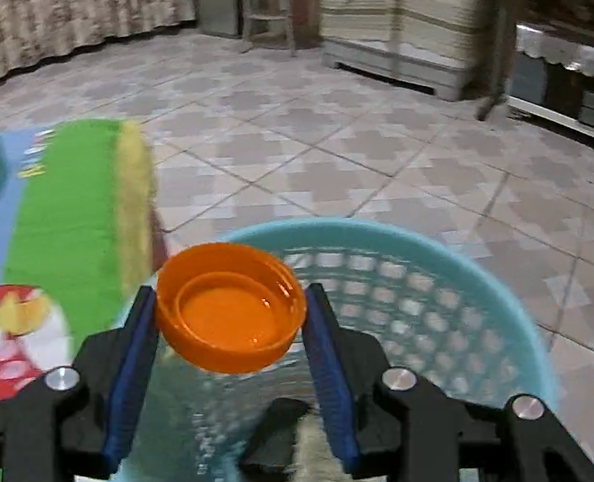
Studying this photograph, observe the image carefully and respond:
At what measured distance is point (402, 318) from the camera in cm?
33.8

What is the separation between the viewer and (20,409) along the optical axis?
0.205ft

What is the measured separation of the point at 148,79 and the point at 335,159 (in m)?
1.131

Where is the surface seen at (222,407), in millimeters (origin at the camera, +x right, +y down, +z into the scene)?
(-61, 149, 375)

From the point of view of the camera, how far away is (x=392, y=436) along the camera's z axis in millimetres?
72

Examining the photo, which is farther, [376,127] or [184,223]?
[376,127]

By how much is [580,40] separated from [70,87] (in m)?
2.362

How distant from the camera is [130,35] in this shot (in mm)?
2645

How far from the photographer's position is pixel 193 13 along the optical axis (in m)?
2.752

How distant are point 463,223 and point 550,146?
2.479 ft

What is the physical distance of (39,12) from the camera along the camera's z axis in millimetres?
1996

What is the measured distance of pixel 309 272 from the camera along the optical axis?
33.4 centimetres

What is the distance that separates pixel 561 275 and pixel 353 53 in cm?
146.1

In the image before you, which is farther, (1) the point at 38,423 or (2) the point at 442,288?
(2) the point at 442,288

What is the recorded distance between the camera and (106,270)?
300mm

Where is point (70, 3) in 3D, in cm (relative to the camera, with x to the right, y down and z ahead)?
(-131.5, -138.8, 211.6)

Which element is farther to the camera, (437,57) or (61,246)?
(437,57)
